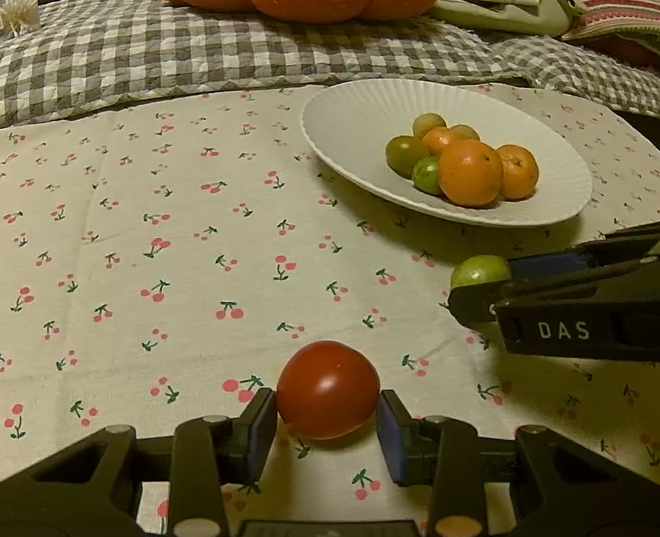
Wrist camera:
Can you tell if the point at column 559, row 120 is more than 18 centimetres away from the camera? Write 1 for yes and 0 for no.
1
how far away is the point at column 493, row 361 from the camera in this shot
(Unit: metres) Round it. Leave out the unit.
0.20
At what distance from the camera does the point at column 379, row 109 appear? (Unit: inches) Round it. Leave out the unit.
14
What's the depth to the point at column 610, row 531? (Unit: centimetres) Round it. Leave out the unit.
5
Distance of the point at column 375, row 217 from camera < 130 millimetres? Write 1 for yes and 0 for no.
0
